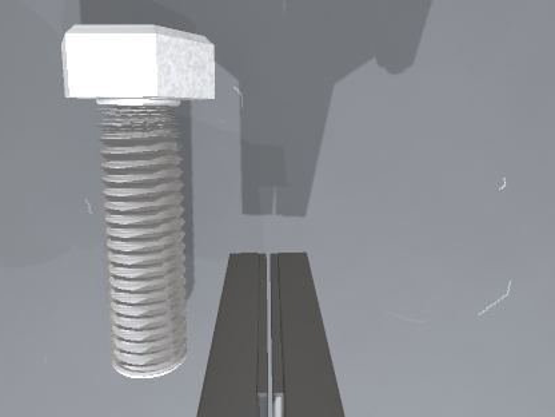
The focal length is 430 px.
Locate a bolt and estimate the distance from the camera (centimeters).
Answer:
(142, 178), 9.4 centimeters

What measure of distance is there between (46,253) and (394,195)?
10.2cm

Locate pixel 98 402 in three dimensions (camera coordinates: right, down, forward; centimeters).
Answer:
(-5.7, 6.2, 13.5)

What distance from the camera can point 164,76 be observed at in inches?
3.31

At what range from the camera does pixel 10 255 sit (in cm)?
12.5

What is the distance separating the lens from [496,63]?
110 mm

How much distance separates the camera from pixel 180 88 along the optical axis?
8.8 centimetres

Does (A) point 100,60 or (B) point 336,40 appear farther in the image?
(B) point 336,40

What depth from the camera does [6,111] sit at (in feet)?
0.377

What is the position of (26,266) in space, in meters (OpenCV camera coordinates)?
(-0.075, 0.017, 0.125)

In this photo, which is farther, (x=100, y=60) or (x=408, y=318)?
(x=408, y=318)

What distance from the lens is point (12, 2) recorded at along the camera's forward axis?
0.108 m

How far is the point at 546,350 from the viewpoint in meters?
0.128

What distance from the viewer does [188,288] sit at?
0.126 m

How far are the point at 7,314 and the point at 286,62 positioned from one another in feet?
0.370

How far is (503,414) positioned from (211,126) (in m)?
0.122

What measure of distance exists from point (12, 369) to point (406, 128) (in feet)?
0.458
